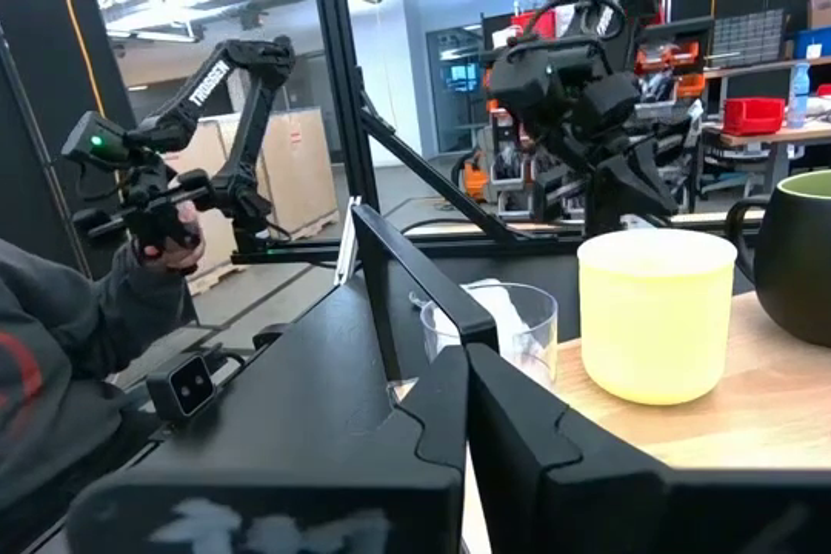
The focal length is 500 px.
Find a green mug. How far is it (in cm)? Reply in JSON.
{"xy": [824, 271], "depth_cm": 29.5}
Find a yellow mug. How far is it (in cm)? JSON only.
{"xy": [656, 271], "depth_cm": 27.1}
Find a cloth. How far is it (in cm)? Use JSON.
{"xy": [31, 402], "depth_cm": 50.6}
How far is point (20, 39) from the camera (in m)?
1.853
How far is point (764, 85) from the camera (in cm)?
276.8
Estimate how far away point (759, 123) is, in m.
1.810
